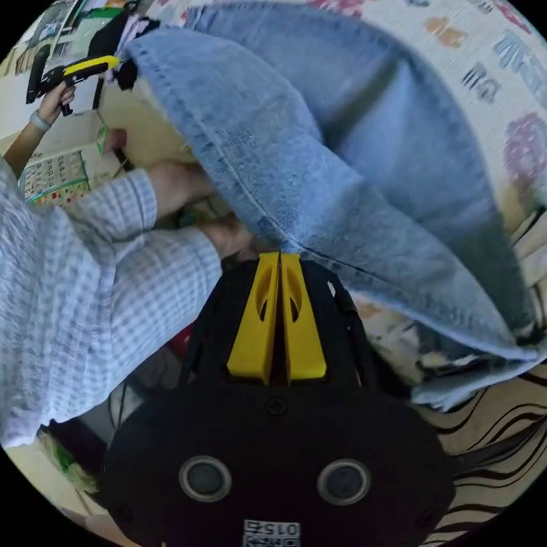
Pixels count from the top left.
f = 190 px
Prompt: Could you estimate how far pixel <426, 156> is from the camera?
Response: around 11.1 cm

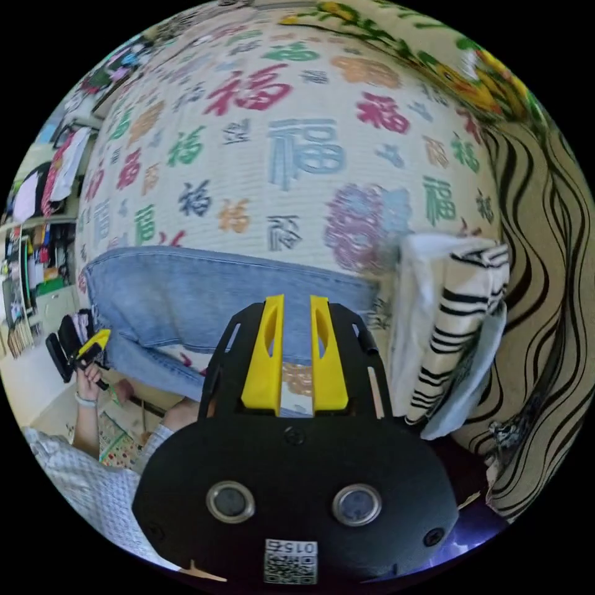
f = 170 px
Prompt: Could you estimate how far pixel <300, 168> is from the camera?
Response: around 23.5 cm

